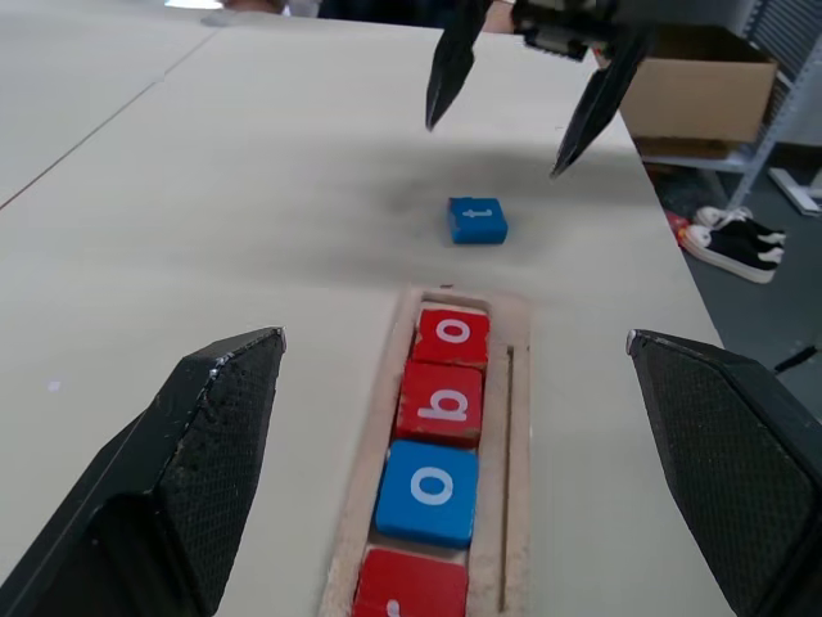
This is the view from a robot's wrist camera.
Query: How wide should I open the fingers to get around the blue letter block at column 427, row 504? Roughly is fine. Don't use digits.
Result: three centimetres
